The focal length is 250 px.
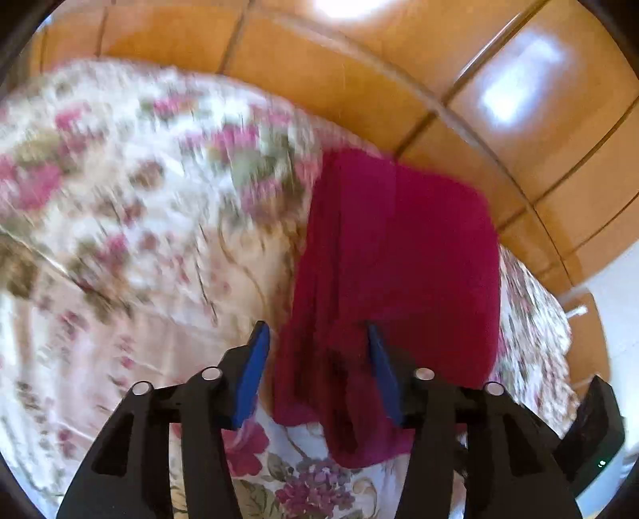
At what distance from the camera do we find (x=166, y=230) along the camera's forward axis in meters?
0.154

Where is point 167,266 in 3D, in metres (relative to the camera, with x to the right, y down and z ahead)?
(-0.101, 0.000, 0.143)

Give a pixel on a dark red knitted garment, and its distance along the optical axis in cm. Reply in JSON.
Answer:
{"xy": [399, 280], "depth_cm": 15.2}

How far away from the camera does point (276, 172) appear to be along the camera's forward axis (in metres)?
0.233

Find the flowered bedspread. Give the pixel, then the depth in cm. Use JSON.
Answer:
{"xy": [140, 240], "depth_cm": 14.0}

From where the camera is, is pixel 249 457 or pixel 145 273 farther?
pixel 145 273

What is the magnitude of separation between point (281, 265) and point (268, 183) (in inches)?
3.43

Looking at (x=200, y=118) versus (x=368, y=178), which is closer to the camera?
(x=368, y=178)

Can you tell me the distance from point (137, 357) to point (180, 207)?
11.7 centimetres

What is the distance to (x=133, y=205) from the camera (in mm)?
146

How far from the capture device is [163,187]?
167 millimetres

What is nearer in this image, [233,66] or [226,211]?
[226,211]

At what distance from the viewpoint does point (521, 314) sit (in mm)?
418

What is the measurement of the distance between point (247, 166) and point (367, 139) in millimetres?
311

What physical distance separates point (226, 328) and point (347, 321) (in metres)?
0.075

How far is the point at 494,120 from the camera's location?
1.084 ft

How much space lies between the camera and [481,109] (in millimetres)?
323

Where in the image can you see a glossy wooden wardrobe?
[399, 60]

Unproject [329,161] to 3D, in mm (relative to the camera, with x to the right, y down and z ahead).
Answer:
(9, -94, 207)

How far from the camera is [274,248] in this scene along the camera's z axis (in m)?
0.192
